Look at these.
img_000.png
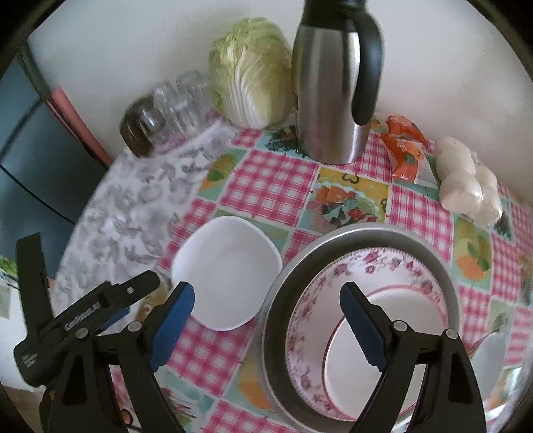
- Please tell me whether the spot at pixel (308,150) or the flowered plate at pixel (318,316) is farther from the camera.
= spot at pixel (308,150)
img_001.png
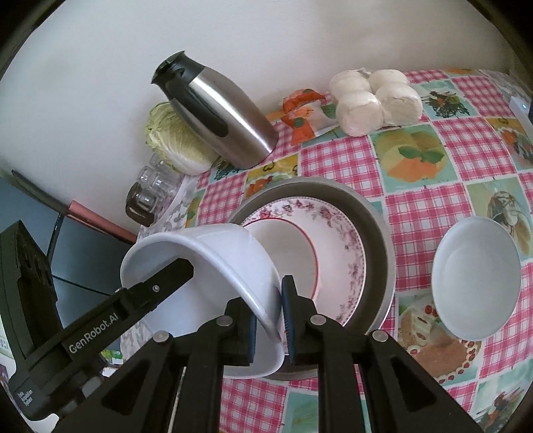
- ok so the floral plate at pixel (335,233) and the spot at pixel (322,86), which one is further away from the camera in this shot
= spot at pixel (322,86)
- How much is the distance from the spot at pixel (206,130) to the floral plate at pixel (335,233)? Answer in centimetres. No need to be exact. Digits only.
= 29
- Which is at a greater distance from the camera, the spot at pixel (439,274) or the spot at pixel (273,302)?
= spot at pixel (439,274)
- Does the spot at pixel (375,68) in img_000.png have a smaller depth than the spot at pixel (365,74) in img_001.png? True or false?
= true
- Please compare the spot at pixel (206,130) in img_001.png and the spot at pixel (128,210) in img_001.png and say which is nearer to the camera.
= spot at pixel (206,130) in img_001.png
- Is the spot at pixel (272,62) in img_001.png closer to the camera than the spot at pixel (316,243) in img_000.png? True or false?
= false
